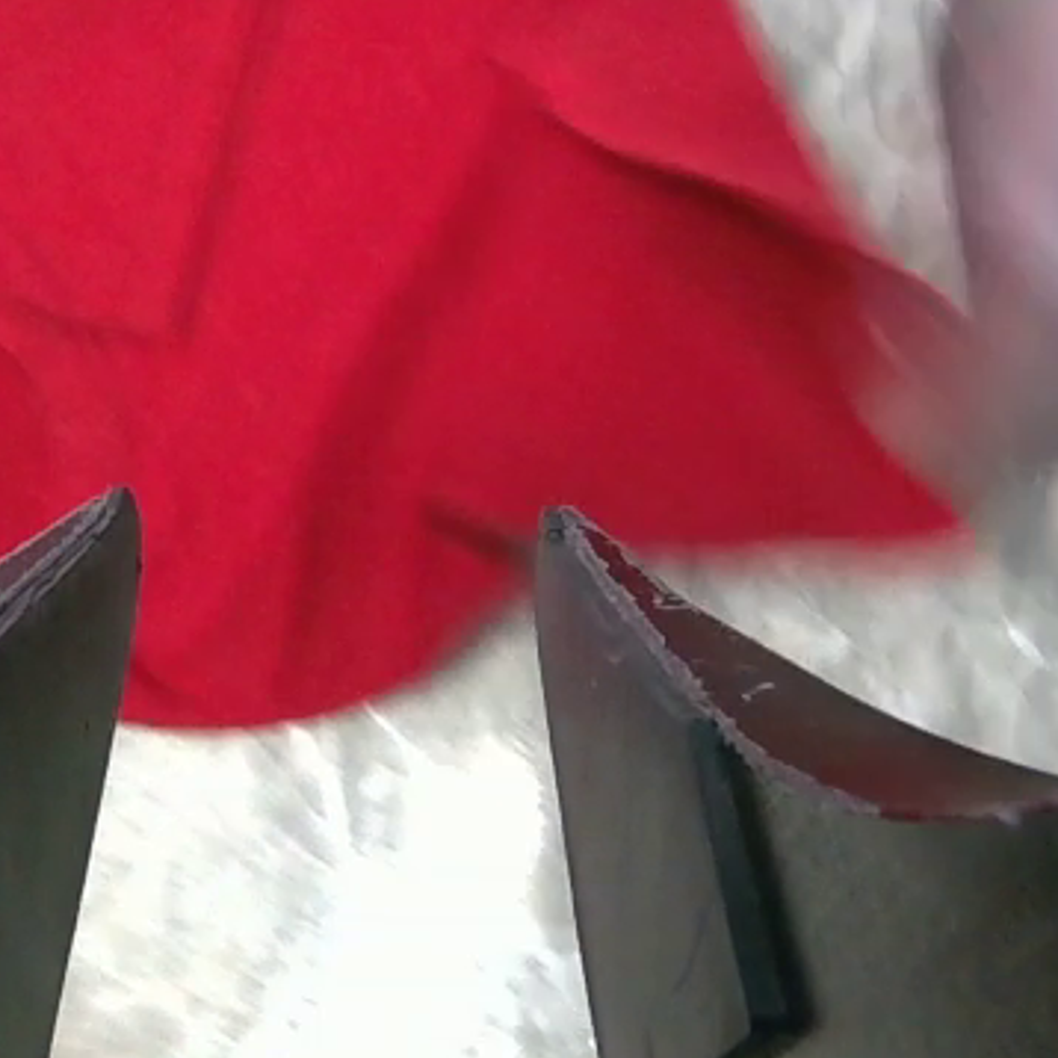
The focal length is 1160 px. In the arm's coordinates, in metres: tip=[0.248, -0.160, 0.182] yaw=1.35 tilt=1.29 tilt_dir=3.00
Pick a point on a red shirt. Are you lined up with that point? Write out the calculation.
Red shirt: at (323, 211)
Going straight down, the gripper lands at: (547, 710)
Offset right in the image ≈ -0.063 m
Offset up in the image ≈ 0.156 m
Image right, in the arm's axes = (cos(yaw), sin(yaw)) = (cos(1.35), sin(1.35)) = (0.219, 0.976)
Image up, in the arm's axes = (-sin(yaw), cos(yaw)) = (-0.976, 0.219)
Move = offset right × image right + offset up × image up = -0.063 × (0.219, 0.976) + 0.156 × (-0.976, 0.219) = (-0.166, -0.027) m
Target = tip + move = (0.248, -0.160) + (-0.166, -0.027) = (0.082, -0.187) m
Distance to move = √((-0.166)² + (-0.027)²) = 0.168 m
Lined up (within 0.02 m)? 0.168 ≥ 0.02, so no
